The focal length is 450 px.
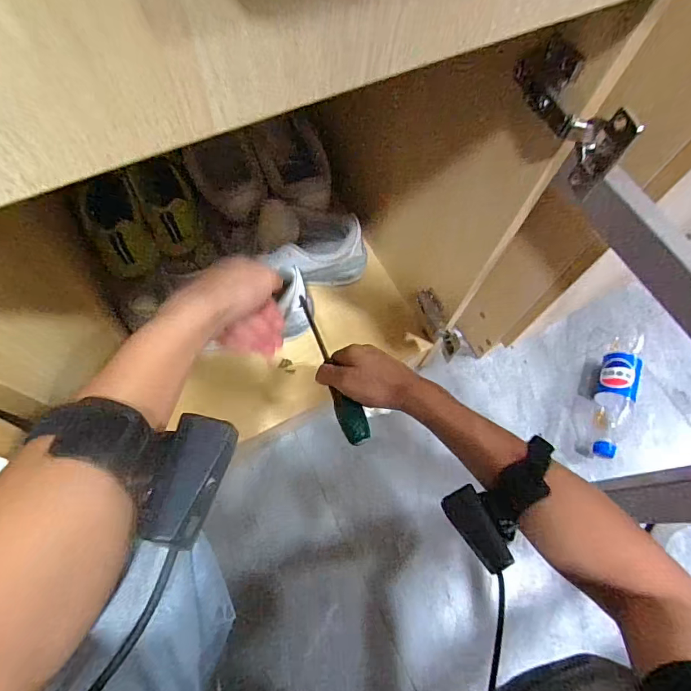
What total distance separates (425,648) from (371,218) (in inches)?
23.70

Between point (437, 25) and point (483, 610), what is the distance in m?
0.685

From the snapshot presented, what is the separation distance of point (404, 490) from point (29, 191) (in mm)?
635

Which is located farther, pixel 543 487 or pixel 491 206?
pixel 491 206

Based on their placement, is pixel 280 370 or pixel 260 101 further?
pixel 280 370

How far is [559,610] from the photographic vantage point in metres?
0.608

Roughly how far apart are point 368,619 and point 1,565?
536mm

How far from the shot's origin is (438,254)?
556mm

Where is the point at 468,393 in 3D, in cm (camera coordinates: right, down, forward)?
(20.5, 8.0, 74.5)

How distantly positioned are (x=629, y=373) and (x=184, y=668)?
702 millimetres

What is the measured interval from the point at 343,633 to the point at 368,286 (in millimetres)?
486

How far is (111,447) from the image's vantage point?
23.6 centimetres

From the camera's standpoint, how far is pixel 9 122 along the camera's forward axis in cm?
11.8

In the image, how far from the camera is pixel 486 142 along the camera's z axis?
1.275 ft

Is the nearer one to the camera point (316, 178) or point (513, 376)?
point (316, 178)

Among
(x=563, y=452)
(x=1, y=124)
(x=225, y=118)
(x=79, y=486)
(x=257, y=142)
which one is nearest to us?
(x=1, y=124)

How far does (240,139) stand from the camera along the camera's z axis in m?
0.590

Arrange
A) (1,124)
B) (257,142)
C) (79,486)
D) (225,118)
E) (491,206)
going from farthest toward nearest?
1. (257,142)
2. (491,206)
3. (79,486)
4. (225,118)
5. (1,124)

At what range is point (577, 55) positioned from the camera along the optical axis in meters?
0.282

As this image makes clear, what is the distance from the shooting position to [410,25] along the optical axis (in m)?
0.155

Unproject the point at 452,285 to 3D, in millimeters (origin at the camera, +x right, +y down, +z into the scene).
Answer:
(132, -74, 547)

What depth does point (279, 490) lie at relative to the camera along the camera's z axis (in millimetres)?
663

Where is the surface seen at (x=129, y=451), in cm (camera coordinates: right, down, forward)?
(-11.6, 5.7, 24.0)
